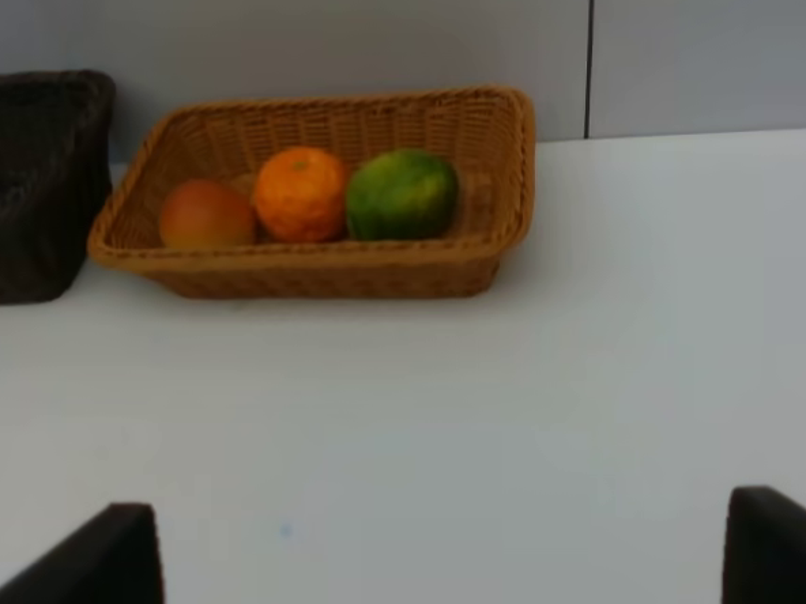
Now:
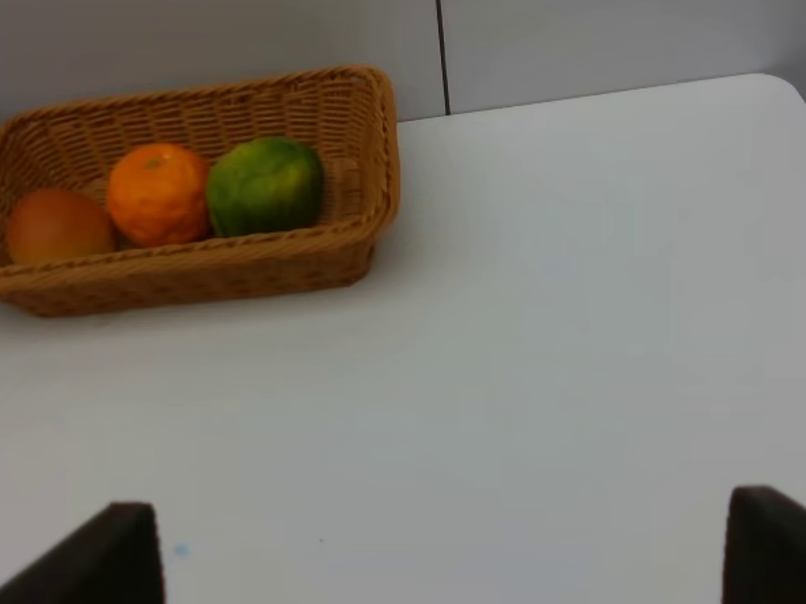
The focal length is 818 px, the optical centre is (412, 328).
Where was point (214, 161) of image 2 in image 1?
[355, 167]
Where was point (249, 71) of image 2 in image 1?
[397, 83]
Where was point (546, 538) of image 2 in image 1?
[646, 574]
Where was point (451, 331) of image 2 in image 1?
[568, 355]
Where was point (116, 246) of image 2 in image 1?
[257, 239]
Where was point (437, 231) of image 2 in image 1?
[564, 254]
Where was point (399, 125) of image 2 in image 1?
[537, 147]
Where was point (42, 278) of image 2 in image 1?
[190, 262]
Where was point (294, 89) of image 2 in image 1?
[439, 104]
